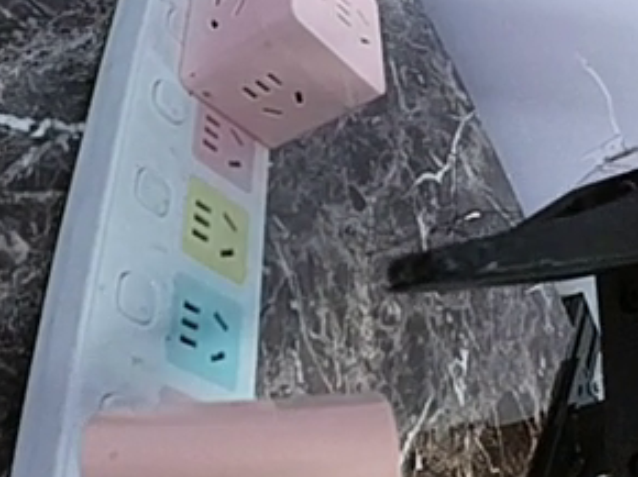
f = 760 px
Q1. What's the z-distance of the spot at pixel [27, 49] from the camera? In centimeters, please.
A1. 26.7 centimeters.

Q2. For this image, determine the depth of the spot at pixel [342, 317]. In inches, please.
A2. 15.2 inches.

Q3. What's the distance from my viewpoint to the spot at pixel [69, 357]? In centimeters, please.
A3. 21.0 centimeters.

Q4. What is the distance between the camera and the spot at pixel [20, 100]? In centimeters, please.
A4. 25.7 centimeters.

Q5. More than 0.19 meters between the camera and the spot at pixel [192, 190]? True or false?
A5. True.

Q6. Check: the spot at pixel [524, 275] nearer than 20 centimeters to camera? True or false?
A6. True.

